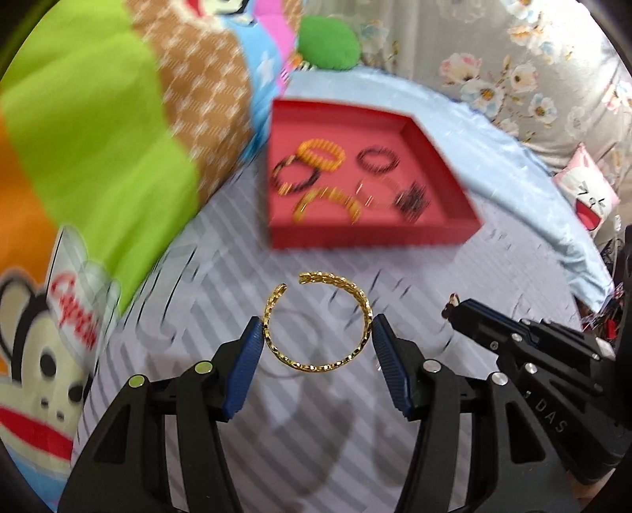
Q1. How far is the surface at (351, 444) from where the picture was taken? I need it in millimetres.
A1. ~134 mm

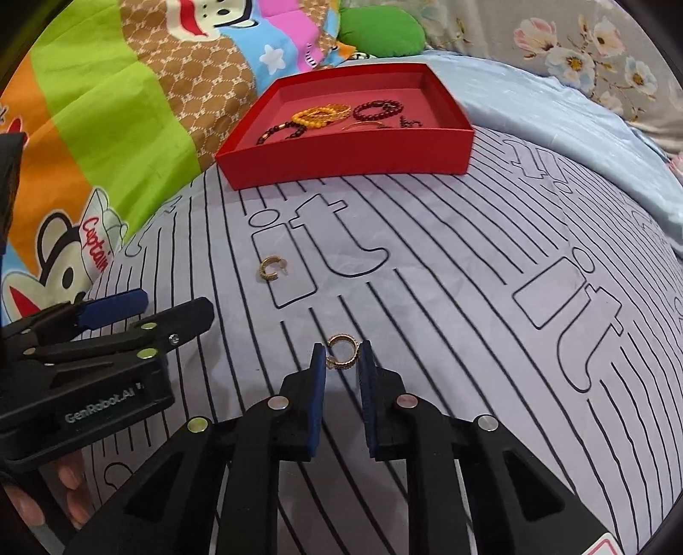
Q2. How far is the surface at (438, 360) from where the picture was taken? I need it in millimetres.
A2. ~125 mm

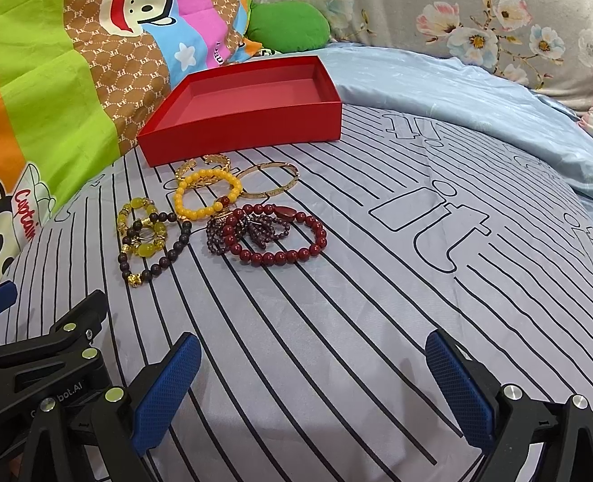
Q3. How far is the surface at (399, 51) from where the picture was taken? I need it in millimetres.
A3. ~874 mm

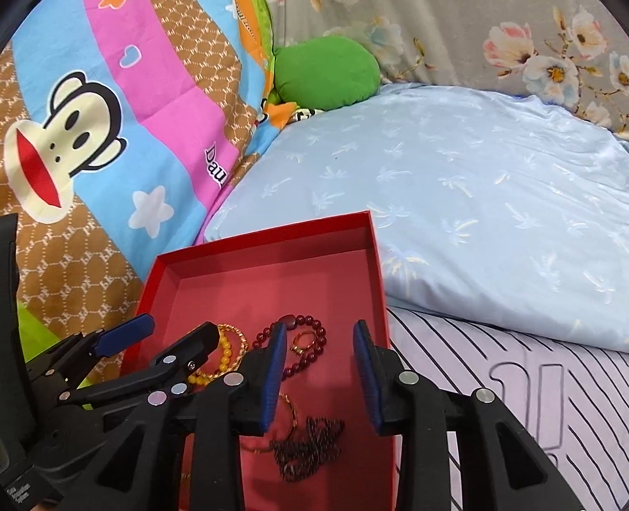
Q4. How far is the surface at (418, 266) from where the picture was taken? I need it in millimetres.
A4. ~215 mm

